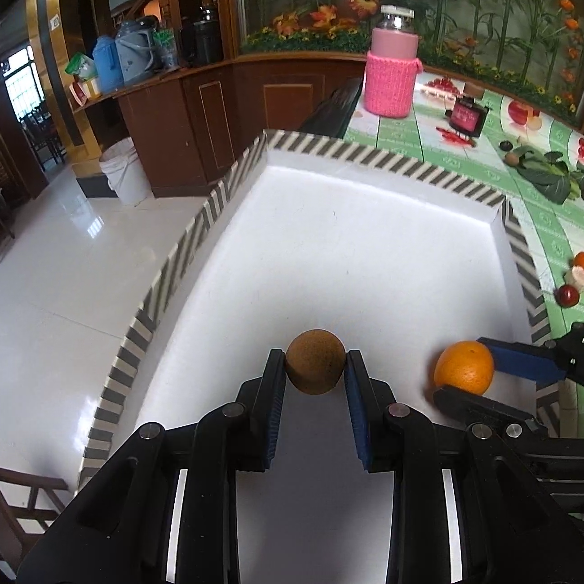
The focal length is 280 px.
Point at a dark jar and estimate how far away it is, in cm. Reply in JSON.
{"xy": [468, 117], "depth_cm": 32.1}
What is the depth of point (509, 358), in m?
0.119
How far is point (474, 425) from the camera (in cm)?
6.8
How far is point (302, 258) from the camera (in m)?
0.181
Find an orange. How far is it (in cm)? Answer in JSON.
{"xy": [464, 367], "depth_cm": 11.9}
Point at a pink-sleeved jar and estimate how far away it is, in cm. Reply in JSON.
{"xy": [391, 68], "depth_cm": 28.2}
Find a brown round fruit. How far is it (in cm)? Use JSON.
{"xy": [315, 367], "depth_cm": 10.7}
